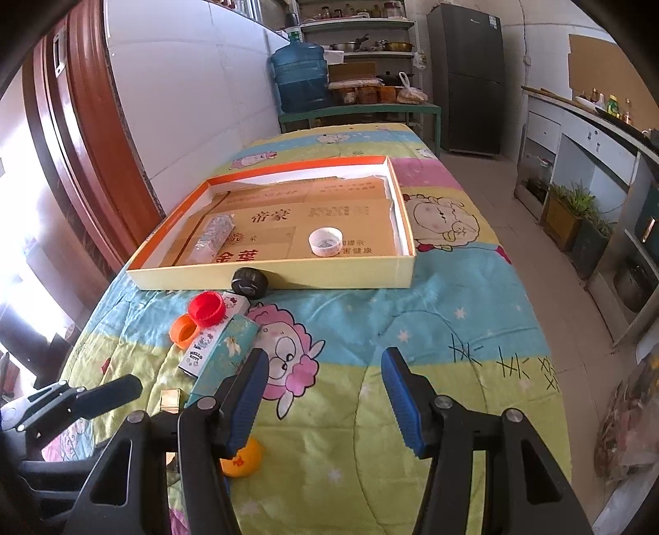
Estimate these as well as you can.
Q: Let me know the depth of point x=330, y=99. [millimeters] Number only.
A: 1015
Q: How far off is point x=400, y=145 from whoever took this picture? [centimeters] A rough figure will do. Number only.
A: 46
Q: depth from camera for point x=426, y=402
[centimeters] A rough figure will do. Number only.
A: 8
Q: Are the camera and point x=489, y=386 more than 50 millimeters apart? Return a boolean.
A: True
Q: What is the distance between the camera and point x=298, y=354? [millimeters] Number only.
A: 167
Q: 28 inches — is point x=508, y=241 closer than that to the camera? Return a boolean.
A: False
